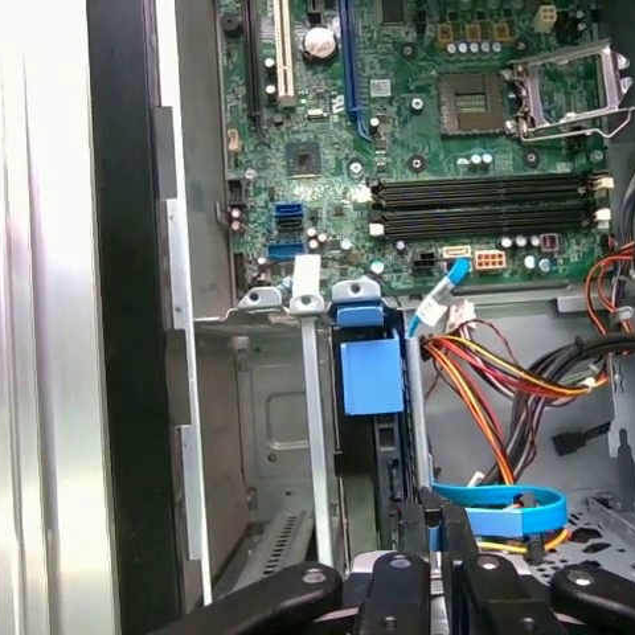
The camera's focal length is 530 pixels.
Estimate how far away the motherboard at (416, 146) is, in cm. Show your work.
Real span ≈ 24.5 cm
Edge pixels: (226, 146), (603, 146)
Span in pixels = 603 − 226 = 377 px
Depth = focal length × real span ÷ span in pixels = 530 × 24.5 ÷ 377 = 34.4 cm
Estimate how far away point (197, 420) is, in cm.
17.7
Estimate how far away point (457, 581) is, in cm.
11.3
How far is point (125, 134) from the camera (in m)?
0.172
